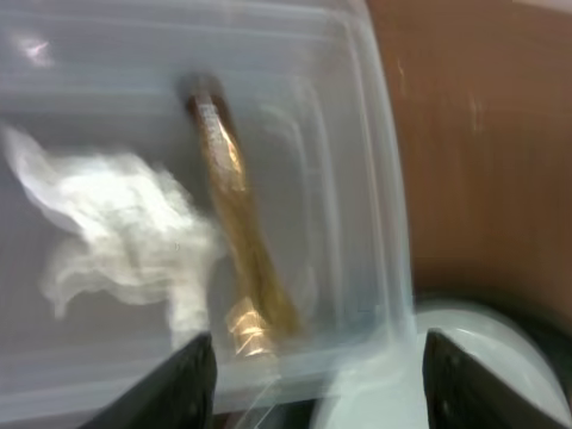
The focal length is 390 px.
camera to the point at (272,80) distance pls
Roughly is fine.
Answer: 282 mm
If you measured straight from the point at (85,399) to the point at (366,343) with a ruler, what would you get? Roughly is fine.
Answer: 175 mm
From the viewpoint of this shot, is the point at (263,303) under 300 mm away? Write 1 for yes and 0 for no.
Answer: 1
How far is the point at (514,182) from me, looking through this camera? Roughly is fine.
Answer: 311 mm
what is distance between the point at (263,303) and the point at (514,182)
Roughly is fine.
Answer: 239 mm
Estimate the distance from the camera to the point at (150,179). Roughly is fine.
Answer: 258 mm
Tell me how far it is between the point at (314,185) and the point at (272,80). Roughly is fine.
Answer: 82 mm
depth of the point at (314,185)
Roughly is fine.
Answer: 285 mm
